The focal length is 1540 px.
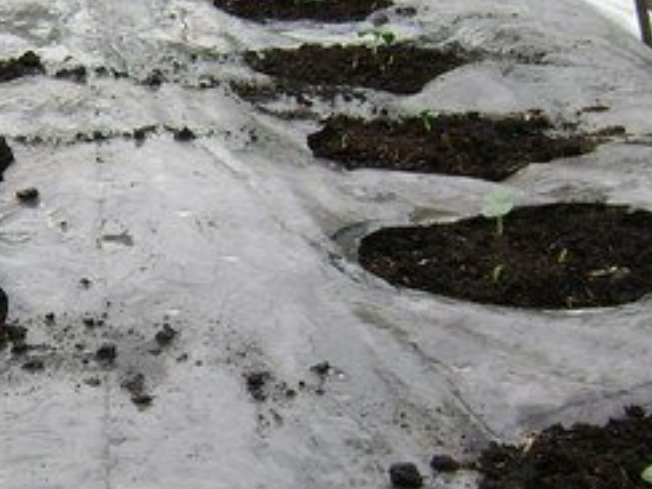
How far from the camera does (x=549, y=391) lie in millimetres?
1682

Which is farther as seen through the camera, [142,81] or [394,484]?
[142,81]

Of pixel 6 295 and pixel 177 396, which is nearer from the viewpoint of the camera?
pixel 177 396

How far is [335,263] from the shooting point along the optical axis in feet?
6.45

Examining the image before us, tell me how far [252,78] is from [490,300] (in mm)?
1077

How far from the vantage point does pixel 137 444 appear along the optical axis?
148 cm

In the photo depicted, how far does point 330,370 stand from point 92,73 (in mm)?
1332

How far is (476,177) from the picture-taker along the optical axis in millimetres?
2362

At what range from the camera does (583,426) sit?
1.61 meters

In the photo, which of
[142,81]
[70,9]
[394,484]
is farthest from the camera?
[70,9]

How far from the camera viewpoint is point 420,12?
331 centimetres

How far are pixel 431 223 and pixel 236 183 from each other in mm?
279

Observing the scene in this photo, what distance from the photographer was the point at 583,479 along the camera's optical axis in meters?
1.49

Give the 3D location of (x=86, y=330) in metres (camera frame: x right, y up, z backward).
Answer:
(-0.27, -0.10, -1.75)

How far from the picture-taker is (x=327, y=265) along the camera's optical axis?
6.33 ft

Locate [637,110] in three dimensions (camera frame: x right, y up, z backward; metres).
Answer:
(0.51, 0.22, -2.62)

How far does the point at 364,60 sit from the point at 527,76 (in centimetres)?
34

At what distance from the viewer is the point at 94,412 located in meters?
1.53

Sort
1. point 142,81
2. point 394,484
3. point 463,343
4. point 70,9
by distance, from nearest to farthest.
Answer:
point 394,484
point 463,343
point 142,81
point 70,9

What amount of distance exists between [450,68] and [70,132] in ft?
2.67

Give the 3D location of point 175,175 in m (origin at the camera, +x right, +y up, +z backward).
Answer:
(-0.21, 0.10, -2.17)

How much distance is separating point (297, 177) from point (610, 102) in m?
0.68

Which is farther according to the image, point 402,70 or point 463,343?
point 402,70
